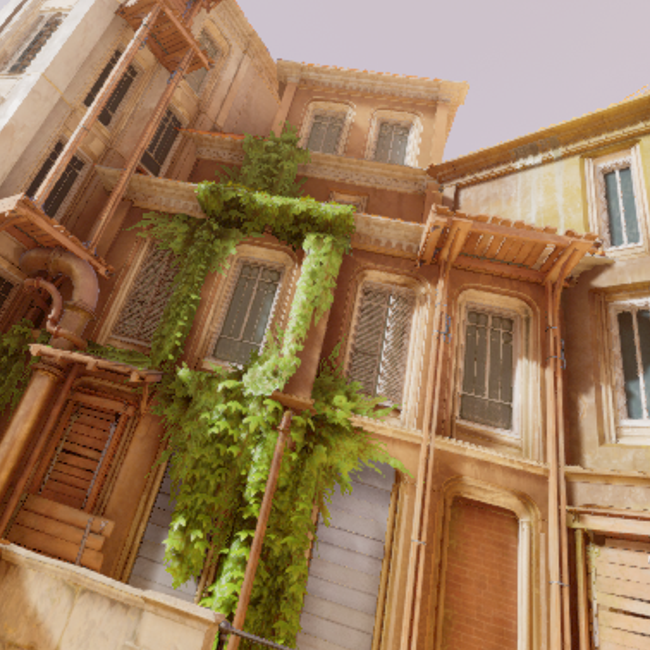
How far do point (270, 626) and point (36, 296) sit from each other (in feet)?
25.3

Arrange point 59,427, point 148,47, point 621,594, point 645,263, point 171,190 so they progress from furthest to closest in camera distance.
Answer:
point 148,47 → point 171,190 → point 645,263 → point 59,427 → point 621,594

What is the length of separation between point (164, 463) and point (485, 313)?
755 centimetres

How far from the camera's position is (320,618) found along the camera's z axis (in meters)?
10.1

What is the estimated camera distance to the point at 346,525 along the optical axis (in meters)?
10.7

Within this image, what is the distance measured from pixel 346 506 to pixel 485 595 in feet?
8.51

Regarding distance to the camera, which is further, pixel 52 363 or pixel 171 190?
pixel 171 190

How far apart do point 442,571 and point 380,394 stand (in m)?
3.08

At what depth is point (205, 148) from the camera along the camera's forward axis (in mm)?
16921

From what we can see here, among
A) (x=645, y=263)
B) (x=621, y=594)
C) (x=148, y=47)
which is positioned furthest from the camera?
(x=148, y=47)

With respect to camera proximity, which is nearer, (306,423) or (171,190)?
(306,423)

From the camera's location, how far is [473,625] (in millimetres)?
10415

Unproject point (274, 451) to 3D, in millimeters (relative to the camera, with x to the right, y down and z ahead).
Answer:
(-1003, 2244, 10571)

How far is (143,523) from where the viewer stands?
10299 millimetres

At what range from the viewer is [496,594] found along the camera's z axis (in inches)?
419

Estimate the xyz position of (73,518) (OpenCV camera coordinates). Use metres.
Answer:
(-4.58, 3.44, 10.03)

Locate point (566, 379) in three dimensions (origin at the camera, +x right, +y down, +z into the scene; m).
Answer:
(4.62, 0.93, 11.93)

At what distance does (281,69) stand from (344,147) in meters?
4.07

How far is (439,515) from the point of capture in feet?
35.2

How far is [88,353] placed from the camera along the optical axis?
10954 mm

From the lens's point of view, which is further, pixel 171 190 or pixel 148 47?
pixel 148 47

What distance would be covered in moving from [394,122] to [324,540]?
13.4 metres

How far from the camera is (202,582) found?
32.8 ft
